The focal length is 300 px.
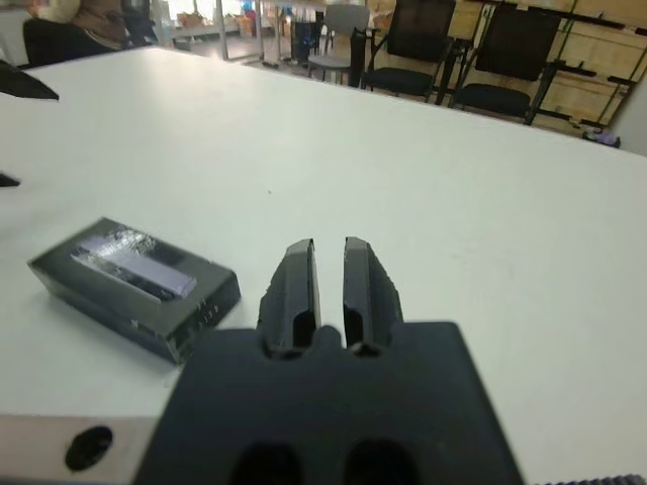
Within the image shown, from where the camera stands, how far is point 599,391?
0.559 feet

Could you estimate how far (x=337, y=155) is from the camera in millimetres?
378

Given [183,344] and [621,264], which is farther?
[621,264]

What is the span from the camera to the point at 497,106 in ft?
6.67

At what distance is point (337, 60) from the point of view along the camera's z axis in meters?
2.46

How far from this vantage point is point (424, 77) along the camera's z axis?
2.23 meters

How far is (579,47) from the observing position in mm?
2023

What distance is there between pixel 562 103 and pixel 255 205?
2893mm

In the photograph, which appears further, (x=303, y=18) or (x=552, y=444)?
(x=303, y=18)

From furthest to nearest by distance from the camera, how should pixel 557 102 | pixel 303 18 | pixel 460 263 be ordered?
1. pixel 303 18
2. pixel 557 102
3. pixel 460 263

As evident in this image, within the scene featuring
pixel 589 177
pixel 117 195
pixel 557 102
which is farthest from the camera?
pixel 557 102

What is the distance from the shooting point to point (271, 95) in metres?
0.54

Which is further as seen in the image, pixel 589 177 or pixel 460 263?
pixel 589 177

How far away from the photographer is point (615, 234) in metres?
0.29

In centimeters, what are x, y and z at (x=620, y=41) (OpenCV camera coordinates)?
(191.6, -145.8, 189.7)

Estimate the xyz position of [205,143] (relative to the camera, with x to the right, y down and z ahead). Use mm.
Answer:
(-161, -145, 376)

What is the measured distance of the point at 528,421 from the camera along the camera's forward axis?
0.512 feet

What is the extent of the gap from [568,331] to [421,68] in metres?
2.80

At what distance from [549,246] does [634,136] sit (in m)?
2.65

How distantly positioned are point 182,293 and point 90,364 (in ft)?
0.20

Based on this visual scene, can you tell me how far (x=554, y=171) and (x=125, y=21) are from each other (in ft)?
9.29

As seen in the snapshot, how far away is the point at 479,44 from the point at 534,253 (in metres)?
2.72

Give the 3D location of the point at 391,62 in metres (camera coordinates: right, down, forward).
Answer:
(0.485, -1.668, 2.531)
